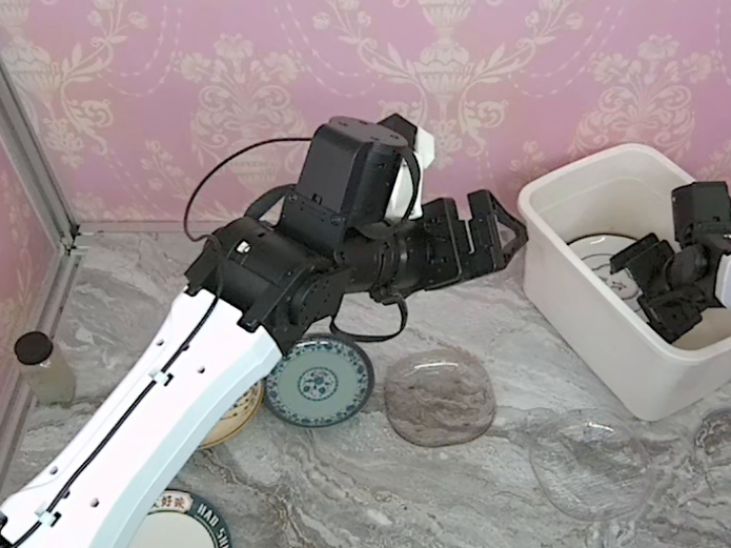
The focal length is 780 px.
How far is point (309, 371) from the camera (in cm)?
106.5
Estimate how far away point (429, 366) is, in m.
1.07
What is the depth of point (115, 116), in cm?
111.7
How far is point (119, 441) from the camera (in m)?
0.45
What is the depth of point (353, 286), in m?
0.57
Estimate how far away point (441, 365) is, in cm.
107.5
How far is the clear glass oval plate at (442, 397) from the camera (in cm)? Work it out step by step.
Edge pixels: (384, 397), (499, 397)
True size ≈ 15.3 cm
Size in the image = 499 − 384 = 115 px
Distance = focal length × true size / size in the image = 780 × 15.3 / 115 = 103.8 cm
